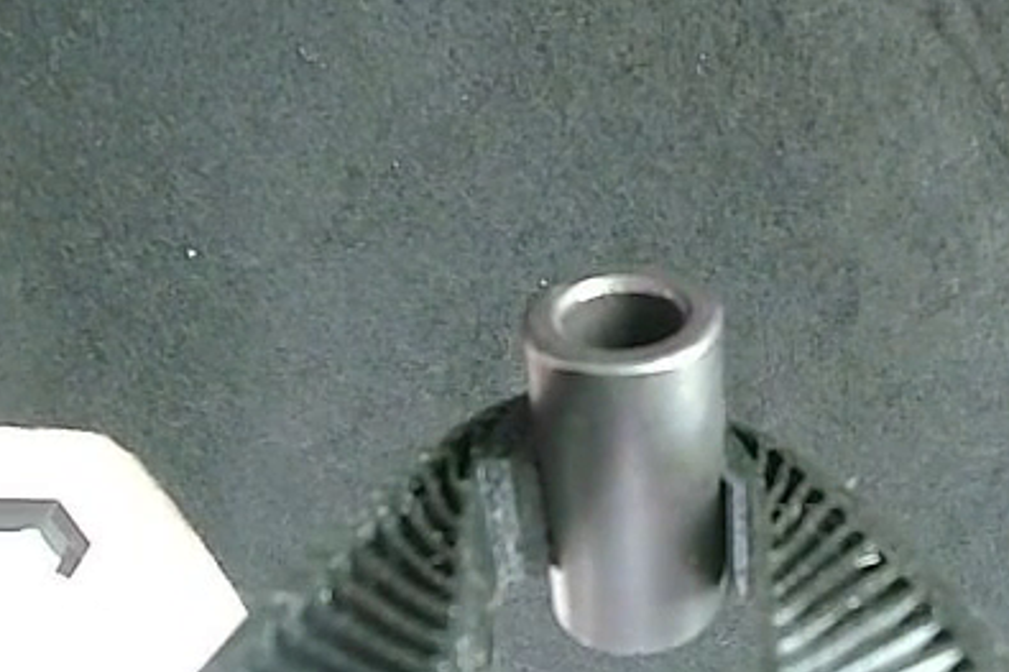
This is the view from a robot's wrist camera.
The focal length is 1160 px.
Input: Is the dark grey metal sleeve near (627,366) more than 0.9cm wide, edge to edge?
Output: yep
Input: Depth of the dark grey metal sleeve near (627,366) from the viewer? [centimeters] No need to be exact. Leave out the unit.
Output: 11
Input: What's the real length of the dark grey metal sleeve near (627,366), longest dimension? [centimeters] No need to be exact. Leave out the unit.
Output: 4
